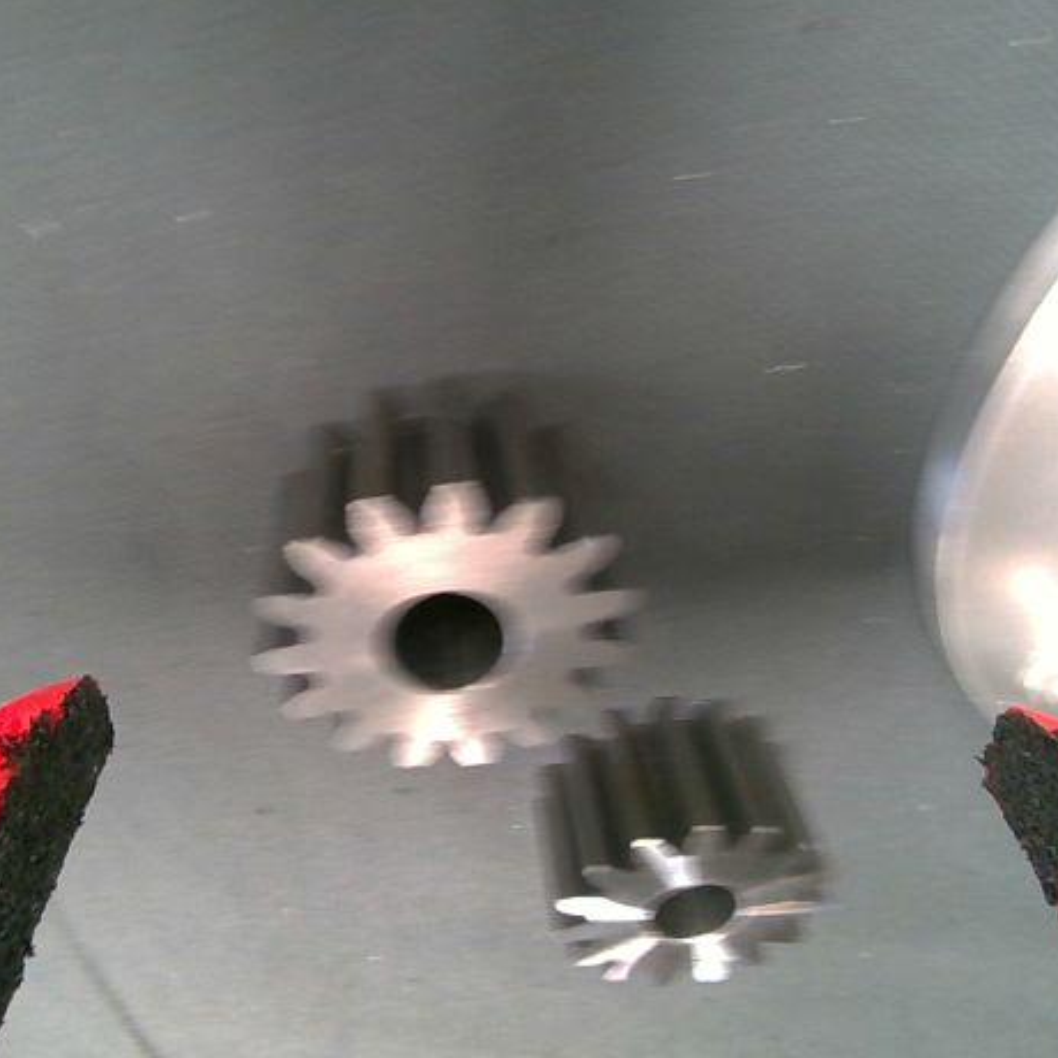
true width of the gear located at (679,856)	0.04 m
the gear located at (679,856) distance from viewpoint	0.12 m
